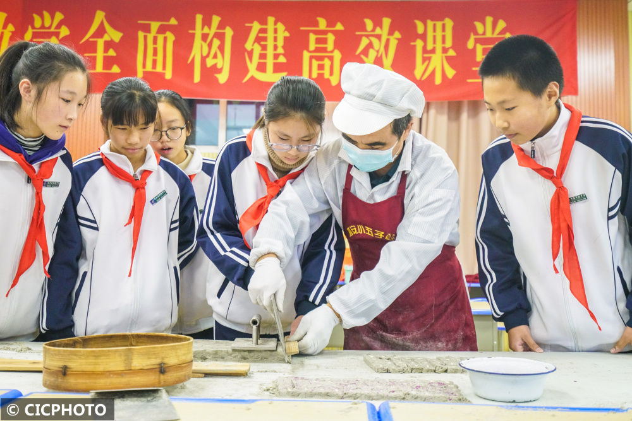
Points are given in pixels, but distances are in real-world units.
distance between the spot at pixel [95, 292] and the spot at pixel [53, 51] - 0.73 meters
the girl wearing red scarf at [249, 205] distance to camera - 2.49 meters
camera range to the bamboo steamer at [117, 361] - 1.74 meters
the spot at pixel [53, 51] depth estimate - 2.36 meters
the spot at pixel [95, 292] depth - 2.48 meters
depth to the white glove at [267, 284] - 2.21 meters
